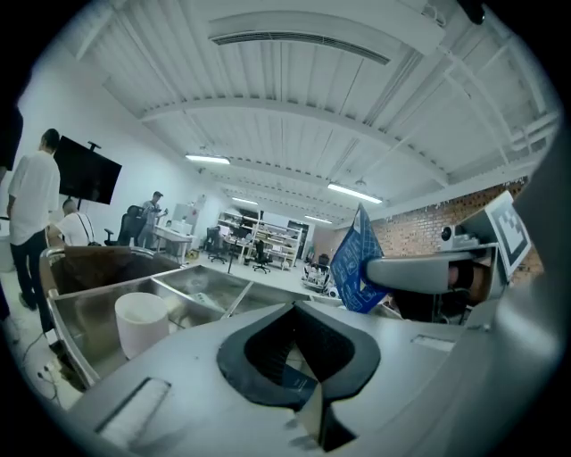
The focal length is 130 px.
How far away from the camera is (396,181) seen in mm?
2079

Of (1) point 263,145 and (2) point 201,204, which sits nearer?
(1) point 263,145

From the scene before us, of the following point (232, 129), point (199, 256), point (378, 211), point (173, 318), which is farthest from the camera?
point (199, 256)

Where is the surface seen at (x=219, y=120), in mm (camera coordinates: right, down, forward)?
(-1114, -1807, 1748)

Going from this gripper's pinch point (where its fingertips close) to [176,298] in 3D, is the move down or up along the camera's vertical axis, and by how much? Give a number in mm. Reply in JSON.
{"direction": "down", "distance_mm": 87}

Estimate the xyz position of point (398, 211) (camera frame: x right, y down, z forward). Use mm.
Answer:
(2425, -390, 2419)

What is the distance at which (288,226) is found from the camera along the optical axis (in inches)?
164.04

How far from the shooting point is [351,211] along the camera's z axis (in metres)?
3.872

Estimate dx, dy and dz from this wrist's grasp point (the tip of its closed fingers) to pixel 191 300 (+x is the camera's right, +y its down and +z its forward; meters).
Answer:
(-0.190, 0.083, 0.097)

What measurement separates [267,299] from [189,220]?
12.766 ft

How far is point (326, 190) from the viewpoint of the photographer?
3299mm

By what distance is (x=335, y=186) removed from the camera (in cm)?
236.3

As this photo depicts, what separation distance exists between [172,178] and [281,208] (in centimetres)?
317.6

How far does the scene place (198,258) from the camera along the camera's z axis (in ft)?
11.381

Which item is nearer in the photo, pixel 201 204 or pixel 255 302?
pixel 255 302

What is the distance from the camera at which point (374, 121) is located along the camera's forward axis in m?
1.196

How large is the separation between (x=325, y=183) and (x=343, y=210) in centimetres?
137.6

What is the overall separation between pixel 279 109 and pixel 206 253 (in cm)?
459.9

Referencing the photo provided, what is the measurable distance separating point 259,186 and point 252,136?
2023mm

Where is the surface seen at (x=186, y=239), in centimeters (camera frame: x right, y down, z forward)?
(-211.9, 22.5, 244.2)

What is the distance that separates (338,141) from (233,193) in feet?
11.843

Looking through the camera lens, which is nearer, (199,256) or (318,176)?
(318,176)

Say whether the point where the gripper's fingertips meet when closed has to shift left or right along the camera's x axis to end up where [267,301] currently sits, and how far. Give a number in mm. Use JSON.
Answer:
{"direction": "left", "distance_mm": 74}

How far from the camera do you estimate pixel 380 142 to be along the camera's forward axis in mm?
1281

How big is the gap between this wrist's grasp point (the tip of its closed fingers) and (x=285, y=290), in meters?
0.348

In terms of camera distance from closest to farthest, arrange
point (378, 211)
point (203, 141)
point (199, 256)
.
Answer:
point (203, 141) → point (378, 211) → point (199, 256)

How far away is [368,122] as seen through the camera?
124.2cm
